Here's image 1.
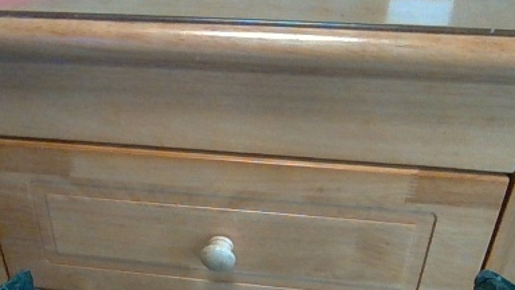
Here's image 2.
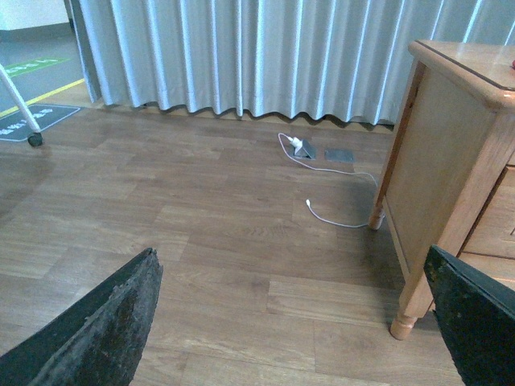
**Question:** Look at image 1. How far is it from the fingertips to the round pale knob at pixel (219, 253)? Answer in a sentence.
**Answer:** The gap is 11.5 inches.

